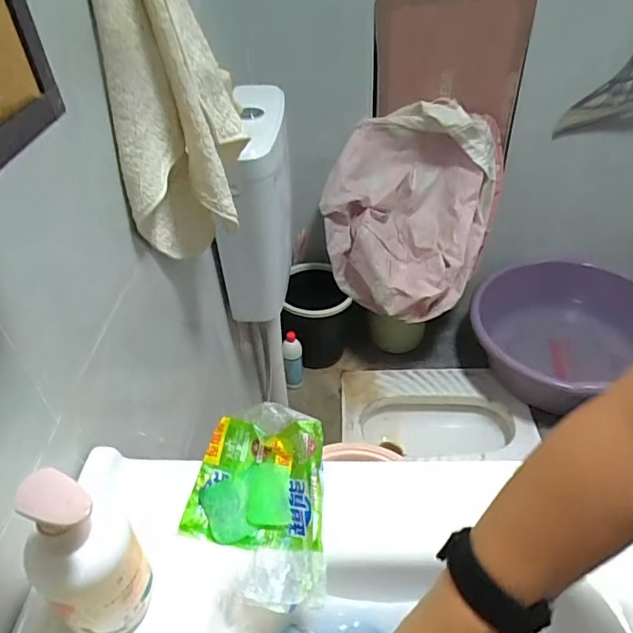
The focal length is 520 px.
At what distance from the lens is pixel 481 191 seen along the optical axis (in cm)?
142.4

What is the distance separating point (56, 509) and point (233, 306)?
0.78 m

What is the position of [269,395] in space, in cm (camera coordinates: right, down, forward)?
(-13.1, 22.0, 144.7)

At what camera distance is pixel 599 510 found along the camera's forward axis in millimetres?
268

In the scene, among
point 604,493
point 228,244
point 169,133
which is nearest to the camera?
point 604,493

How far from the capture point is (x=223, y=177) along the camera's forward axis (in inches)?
24.81

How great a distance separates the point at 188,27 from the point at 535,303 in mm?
1432

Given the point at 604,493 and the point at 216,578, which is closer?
the point at 604,493

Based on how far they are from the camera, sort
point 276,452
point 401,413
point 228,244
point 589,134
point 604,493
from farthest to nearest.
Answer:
1. point 401,413
2. point 589,134
3. point 228,244
4. point 276,452
5. point 604,493

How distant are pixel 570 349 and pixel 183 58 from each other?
154.1cm

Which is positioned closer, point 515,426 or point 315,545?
point 315,545

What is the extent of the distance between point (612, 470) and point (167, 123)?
55.9 centimetres

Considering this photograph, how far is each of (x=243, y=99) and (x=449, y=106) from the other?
0.58 metres

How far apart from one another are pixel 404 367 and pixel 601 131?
2.905ft

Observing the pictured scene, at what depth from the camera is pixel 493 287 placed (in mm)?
1658

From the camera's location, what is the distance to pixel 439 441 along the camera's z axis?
161.1 centimetres

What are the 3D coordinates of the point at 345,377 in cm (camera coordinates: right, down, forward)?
(9.3, 19.7, 168.3)

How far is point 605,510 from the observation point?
0.27 metres

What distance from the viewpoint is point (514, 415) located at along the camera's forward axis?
1493 mm

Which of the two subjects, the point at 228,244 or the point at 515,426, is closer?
the point at 228,244

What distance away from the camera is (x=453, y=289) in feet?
4.69

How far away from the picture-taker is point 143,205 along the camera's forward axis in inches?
22.55

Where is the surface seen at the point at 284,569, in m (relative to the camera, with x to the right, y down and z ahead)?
(-0.026, 0.200, 0.411)
